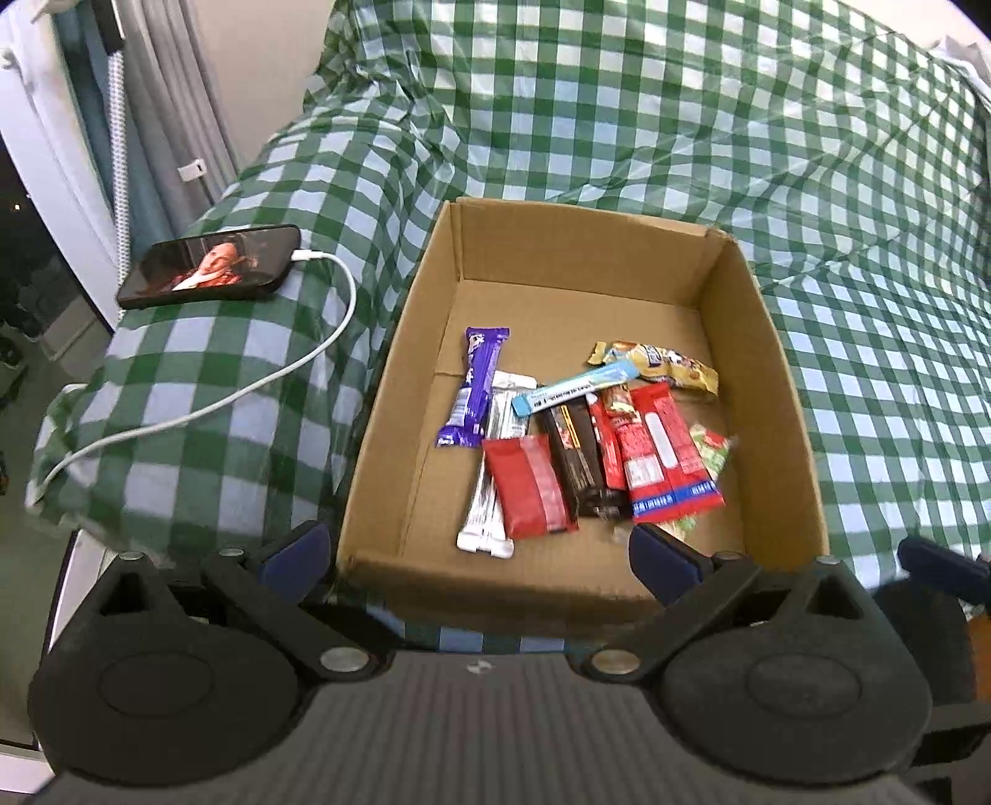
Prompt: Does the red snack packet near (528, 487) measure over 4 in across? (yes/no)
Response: No

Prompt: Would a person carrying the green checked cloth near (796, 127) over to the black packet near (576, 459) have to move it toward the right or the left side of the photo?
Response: left

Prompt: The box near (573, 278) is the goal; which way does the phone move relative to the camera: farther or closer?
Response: farther

